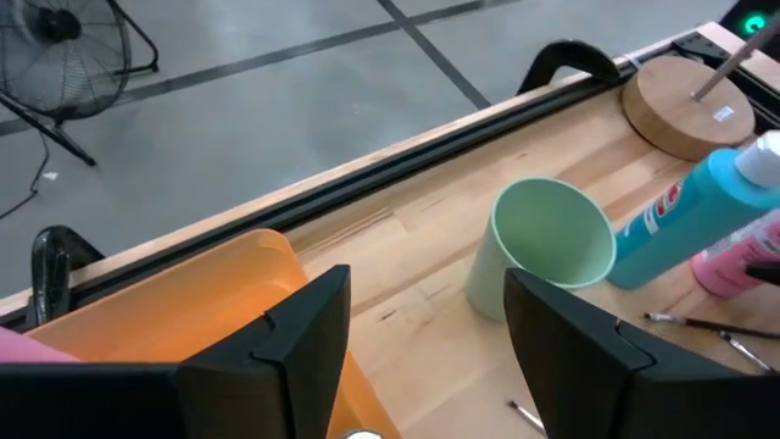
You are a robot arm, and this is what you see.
Input: Suppose the tall pink bottle near (748, 245) were carried across to the other side of the gripper. Would the gripper then be to the right of it, as the camera sees it?
Output: Yes.
Input: Of the left or right border of the picture, which does the teal bottle near (726, 193) sit away from?
Output: Left.
